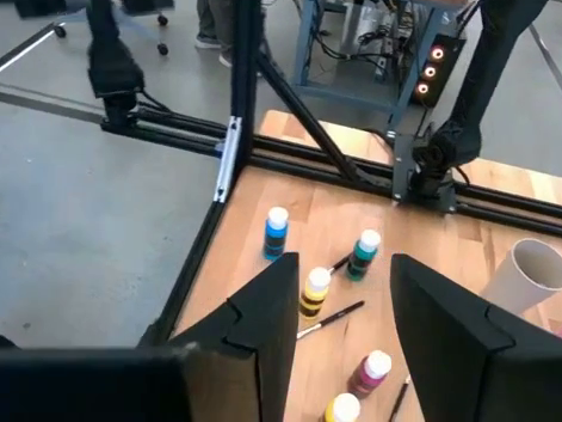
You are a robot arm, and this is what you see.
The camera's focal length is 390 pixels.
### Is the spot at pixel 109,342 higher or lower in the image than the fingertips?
lower

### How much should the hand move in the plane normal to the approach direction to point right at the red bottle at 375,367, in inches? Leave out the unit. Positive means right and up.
[+2.4, -10.9]

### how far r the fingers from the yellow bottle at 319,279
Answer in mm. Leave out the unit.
407

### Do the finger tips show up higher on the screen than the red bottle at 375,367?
yes

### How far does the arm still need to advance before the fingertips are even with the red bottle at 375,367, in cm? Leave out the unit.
25.4

